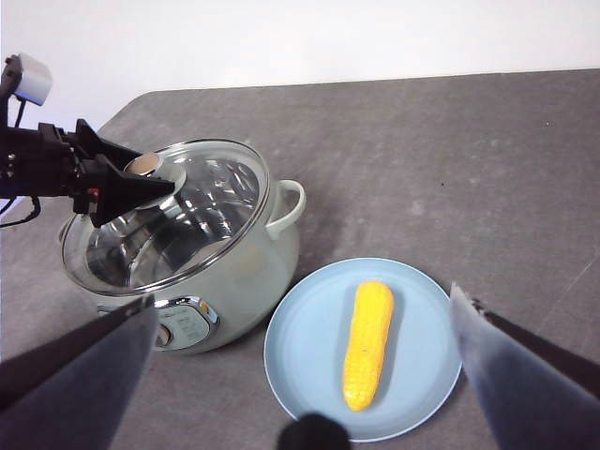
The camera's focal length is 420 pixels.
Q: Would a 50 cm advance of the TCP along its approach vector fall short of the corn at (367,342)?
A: no
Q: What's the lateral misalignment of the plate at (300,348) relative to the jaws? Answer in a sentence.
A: Relative to the jaws, the side-to-side position of the plate at (300,348) is 0.7 cm left.
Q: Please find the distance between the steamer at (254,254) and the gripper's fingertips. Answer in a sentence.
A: Distance from the claw tips to the steamer at (254,254) is estimated at 29.2 cm.
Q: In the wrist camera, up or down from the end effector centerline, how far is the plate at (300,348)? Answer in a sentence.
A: In tool coordinates, the vertical delta from the gripper's pointing axis to the plate at (300,348) is 21.4 cm down.
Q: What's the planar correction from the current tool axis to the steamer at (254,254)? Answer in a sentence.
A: Aligning the claw with the steamer at (254,254) in gripper coordinates takes 5.2 cm left and 10.9 cm down.
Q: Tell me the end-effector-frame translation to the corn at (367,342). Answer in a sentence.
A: The hand-frame displacement from the fingertips to the corn at (367,342) is 5.8 cm right, 17.8 cm down and 21.8 cm forward.
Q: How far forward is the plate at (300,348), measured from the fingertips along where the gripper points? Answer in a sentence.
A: The approach-axis offset between the TCP and the plate at (300,348) is 25.6 cm.
